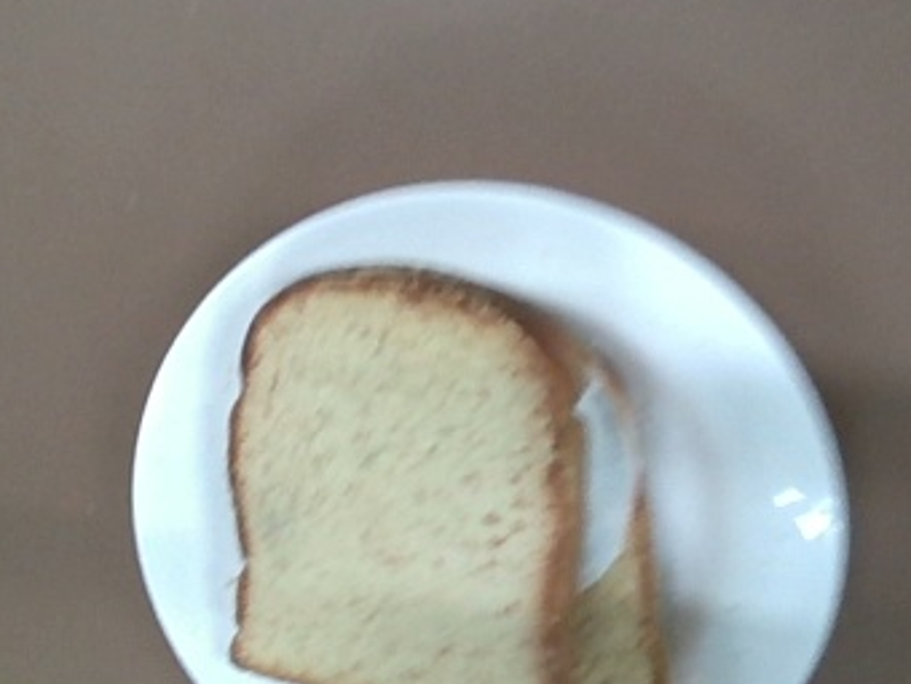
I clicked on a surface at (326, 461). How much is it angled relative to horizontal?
4°.
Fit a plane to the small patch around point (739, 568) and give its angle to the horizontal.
32°.
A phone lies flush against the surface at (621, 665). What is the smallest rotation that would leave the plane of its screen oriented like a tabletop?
11°.
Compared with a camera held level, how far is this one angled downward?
73°.
